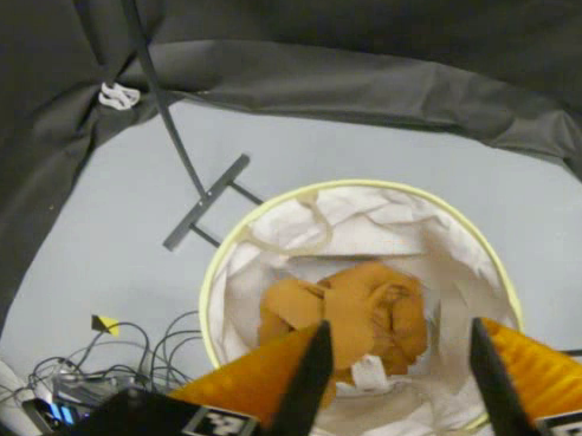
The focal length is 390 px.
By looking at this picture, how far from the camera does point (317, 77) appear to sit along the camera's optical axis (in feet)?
3.010

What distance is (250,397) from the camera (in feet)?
0.355

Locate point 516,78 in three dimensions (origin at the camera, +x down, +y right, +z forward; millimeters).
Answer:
(-362, 505, 697)

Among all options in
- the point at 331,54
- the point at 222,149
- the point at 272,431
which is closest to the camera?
the point at 272,431

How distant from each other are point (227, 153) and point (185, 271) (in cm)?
38.0

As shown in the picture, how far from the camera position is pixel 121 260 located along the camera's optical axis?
0.905 metres

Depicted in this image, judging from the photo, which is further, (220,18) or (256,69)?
(256,69)

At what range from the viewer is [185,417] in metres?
0.086

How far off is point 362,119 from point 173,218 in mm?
600

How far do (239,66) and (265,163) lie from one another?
30.4 centimetres

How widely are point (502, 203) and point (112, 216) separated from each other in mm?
1049

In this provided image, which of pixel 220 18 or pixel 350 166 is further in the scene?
pixel 350 166

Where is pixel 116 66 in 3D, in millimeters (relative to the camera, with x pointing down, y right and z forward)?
(-428, -517, 896)

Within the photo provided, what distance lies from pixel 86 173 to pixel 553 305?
1.328 meters

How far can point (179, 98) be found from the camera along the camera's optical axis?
1.098 m

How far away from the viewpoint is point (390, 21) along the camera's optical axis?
64.6 centimetres

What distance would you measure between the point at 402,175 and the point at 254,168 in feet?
1.290

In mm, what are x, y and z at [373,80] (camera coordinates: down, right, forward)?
(-394, 197, 884)

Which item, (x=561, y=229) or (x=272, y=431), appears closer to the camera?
(x=272, y=431)

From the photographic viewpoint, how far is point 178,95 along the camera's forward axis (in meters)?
1.090

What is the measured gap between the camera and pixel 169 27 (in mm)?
805

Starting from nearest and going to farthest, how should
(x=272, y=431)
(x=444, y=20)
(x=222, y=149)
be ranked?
1. (x=272, y=431)
2. (x=444, y=20)
3. (x=222, y=149)

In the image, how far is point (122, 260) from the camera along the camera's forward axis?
906mm
